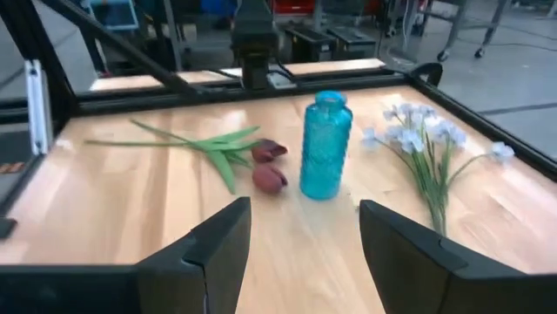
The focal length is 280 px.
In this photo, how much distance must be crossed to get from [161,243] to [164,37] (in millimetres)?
2657

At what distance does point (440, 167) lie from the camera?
1.347 ft

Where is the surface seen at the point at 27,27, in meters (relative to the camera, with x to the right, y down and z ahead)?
(-0.381, -0.198, 0.421)

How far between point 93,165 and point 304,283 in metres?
0.350

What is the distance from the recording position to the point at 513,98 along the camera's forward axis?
254.9 centimetres

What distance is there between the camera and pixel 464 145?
18.46 inches

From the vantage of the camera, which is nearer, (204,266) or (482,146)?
(204,266)

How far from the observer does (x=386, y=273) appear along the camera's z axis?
8.3cm

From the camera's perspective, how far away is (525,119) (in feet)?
7.353

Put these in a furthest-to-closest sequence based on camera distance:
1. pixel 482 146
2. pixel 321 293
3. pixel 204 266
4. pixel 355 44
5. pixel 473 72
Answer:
pixel 473 72
pixel 355 44
pixel 482 146
pixel 321 293
pixel 204 266

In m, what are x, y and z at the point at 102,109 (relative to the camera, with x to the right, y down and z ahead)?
(-0.334, -0.092, 0.525)

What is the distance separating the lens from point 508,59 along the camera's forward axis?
10.923ft

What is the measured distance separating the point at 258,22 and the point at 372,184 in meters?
0.341

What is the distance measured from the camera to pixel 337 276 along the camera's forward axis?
0.283 m

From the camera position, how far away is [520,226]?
0.335 metres

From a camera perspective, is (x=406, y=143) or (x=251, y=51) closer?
(x=406, y=143)

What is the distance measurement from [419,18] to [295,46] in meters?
2.737

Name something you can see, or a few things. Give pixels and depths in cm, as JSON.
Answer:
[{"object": "teal vase", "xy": [325, 144], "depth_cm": 31.5}]
